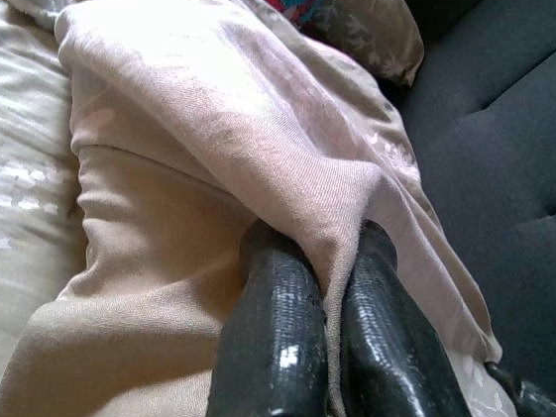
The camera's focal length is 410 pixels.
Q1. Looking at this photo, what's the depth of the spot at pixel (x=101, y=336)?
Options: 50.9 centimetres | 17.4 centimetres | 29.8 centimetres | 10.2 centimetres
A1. 10.2 centimetres

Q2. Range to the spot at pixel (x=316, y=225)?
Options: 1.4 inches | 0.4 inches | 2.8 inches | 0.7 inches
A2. 2.8 inches

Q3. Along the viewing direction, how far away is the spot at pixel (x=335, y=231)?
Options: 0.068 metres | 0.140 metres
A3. 0.068 metres

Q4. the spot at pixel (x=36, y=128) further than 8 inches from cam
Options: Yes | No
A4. Yes

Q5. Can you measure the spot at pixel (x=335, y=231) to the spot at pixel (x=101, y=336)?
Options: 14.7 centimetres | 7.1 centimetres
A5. 7.1 centimetres

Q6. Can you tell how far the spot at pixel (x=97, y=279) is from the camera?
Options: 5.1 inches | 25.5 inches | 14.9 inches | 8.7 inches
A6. 5.1 inches

